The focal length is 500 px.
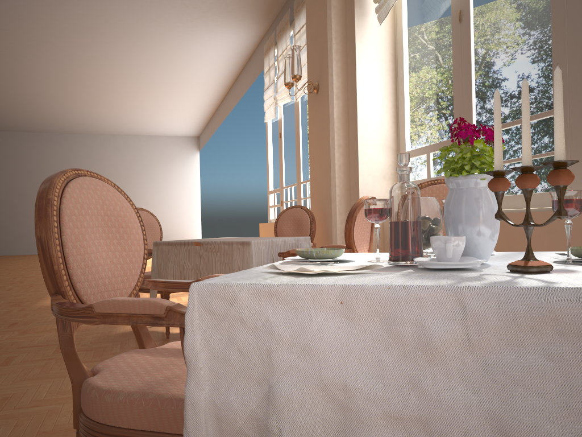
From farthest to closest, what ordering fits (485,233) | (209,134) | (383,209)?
(209,134), (383,209), (485,233)

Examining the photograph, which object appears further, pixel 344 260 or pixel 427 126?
pixel 427 126

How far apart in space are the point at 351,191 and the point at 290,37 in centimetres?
358

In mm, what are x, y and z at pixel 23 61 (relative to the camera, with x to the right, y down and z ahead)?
(-5087, -3106, 9587)

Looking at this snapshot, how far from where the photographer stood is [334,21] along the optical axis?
162 inches

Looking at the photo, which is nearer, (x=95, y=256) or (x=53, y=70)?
(x=95, y=256)

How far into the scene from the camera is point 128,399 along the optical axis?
3.37 feet

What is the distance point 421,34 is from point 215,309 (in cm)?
347

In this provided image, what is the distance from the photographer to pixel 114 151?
679 inches

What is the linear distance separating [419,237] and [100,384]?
0.74 meters

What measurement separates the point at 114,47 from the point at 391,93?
666 centimetres

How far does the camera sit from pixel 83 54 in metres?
9.30

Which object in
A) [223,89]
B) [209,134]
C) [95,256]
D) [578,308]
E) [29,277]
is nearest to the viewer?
[578,308]

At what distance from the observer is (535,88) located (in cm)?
266

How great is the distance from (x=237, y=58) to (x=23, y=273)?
18.5ft

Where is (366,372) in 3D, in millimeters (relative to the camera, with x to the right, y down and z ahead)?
(107, 211, 719)

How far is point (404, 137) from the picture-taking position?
13.0 feet

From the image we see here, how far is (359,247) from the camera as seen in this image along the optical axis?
3016 millimetres

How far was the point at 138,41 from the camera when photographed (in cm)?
875

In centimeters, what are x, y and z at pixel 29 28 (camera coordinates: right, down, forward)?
(-419, -313, 806)

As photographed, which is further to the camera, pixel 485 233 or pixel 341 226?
pixel 341 226

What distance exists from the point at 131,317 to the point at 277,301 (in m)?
0.40

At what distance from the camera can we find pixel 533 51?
2.67 metres
